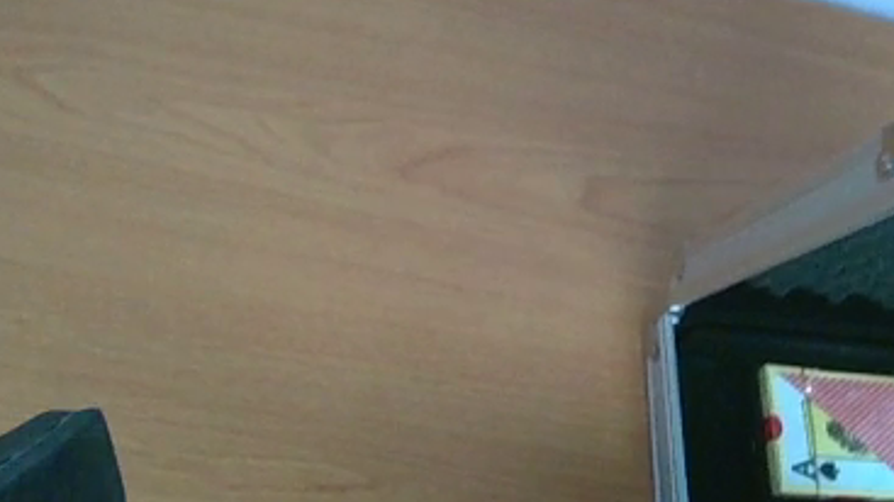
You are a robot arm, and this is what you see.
Would rotating the camera to the right push the red-backed card deck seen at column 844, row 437 further from the centre of view? no
Relative to the red-backed card deck, is the camera's pointing error a leftward one? yes
